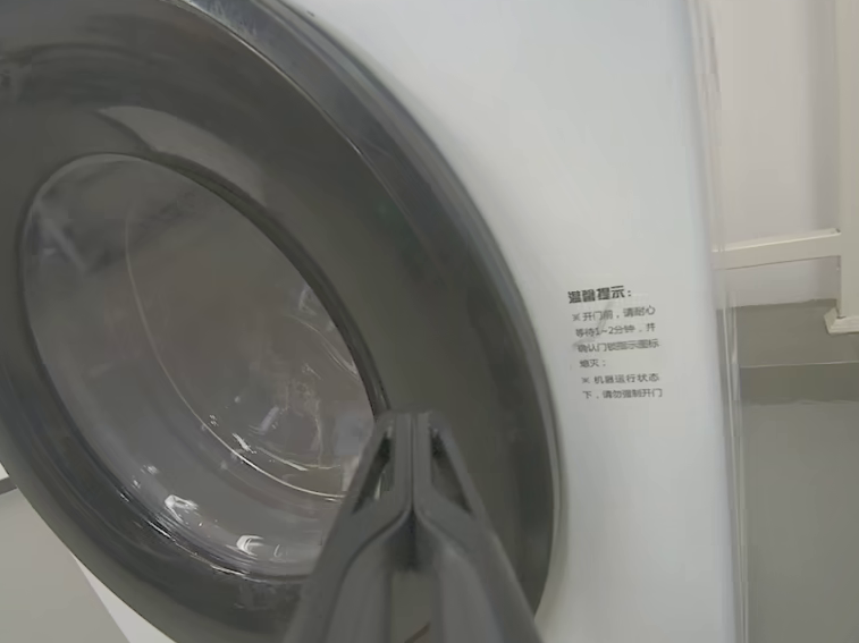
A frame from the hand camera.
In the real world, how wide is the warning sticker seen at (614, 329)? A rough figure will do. 33 millimeters.
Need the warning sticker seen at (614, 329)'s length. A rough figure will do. 46 millimeters.
